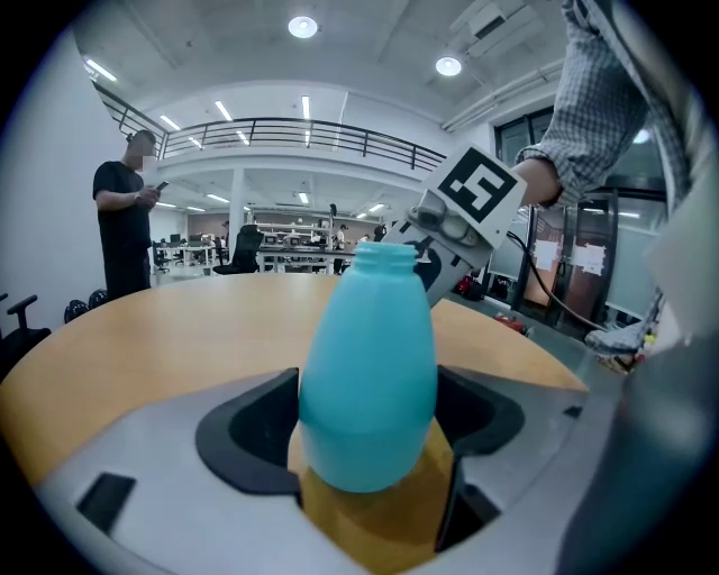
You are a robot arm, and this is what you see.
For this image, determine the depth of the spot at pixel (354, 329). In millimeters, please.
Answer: 68 millimeters
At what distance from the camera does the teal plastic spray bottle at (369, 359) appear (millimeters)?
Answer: 65 millimeters
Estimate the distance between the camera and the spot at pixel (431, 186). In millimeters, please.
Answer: 137 millimeters
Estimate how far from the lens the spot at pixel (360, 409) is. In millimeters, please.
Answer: 63 millimeters
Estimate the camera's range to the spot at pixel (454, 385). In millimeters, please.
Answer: 68 millimeters
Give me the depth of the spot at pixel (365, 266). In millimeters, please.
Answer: 75 millimeters
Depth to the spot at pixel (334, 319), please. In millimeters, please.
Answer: 74 millimeters
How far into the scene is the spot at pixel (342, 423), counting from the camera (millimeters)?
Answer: 64 millimeters
